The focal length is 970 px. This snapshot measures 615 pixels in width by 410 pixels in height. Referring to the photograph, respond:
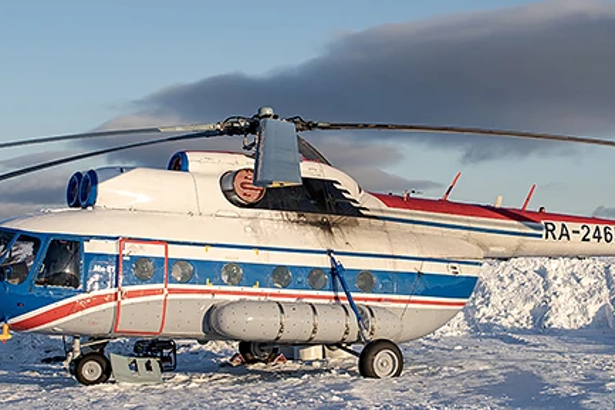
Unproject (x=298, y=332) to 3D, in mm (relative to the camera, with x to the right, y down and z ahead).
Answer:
(-147, 2221, 16834)

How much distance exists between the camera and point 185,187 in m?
17.1

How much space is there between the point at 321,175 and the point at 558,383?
580cm

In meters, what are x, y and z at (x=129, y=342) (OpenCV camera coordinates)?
(-3.15, 2.45, 17.29)

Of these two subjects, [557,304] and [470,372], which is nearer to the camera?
[470,372]

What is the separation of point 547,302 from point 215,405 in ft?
46.1

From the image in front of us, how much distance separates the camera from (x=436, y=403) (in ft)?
45.3

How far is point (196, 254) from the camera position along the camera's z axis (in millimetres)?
16613

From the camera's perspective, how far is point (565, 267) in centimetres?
2797

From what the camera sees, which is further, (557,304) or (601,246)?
(557,304)

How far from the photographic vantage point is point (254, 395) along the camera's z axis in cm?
1510

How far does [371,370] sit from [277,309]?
207cm

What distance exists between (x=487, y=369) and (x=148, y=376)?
19.9 feet

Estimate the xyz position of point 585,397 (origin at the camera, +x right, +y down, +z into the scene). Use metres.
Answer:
(3.88, 2.70, 13.47)

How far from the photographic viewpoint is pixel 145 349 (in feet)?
55.3

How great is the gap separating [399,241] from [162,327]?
191 inches

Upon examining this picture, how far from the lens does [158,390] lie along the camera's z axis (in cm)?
1586

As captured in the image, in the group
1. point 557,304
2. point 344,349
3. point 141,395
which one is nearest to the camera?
point 141,395

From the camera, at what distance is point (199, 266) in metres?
16.6

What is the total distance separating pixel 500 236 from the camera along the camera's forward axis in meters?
19.2

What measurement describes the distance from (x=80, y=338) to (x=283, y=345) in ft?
12.0

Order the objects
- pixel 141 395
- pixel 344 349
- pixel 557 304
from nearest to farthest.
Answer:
pixel 141 395
pixel 344 349
pixel 557 304

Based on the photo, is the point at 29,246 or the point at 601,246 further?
the point at 601,246
